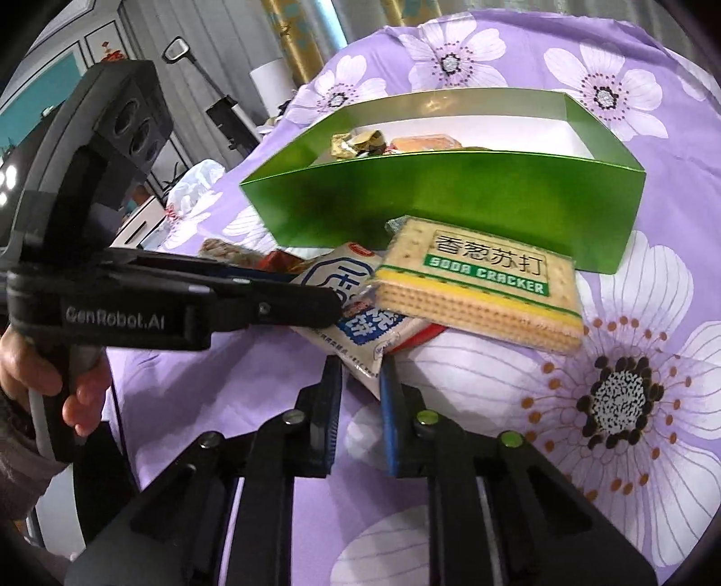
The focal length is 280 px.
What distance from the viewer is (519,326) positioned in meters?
0.10

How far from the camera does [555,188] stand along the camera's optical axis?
0.10 meters

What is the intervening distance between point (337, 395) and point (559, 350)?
0.10m

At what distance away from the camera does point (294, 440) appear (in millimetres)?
73

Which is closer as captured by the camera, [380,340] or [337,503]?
[337,503]

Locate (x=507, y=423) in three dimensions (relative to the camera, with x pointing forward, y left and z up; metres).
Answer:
(0.094, -0.060, -0.053)

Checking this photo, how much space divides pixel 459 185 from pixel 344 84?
606mm

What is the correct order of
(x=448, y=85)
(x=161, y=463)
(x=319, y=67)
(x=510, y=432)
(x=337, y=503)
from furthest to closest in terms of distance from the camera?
(x=319, y=67) → (x=448, y=85) → (x=161, y=463) → (x=337, y=503) → (x=510, y=432)

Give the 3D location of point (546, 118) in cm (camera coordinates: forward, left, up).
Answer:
(20.0, -19.7, 18.8)

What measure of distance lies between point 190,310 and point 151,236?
110.4cm

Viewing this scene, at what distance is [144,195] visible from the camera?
157.9cm

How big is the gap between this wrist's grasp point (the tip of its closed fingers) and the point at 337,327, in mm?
24

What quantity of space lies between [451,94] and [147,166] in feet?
0.95

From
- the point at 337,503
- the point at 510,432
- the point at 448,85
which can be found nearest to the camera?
the point at 510,432

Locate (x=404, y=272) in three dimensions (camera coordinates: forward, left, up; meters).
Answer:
(0.129, -0.020, 0.011)

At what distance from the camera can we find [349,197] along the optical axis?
16.5cm

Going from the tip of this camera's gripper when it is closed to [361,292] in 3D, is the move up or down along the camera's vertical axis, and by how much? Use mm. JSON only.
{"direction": "up", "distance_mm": 38}

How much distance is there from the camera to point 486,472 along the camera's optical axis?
0.207 feet

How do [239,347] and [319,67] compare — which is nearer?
[239,347]

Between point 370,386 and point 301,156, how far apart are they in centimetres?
22.9

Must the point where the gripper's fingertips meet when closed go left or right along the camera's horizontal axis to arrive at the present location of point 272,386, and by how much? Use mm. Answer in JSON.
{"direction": "left", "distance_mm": 50}

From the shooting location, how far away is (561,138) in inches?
8.14

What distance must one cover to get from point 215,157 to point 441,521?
2310 millimetres

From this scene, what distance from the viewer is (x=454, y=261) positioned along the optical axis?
12.8 centimetres

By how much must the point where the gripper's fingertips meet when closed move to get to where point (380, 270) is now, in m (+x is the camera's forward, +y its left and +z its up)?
(0.004, -0.008, 0.048)

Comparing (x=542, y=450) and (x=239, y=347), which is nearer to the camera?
(x=542, y=450)

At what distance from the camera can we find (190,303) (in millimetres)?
67
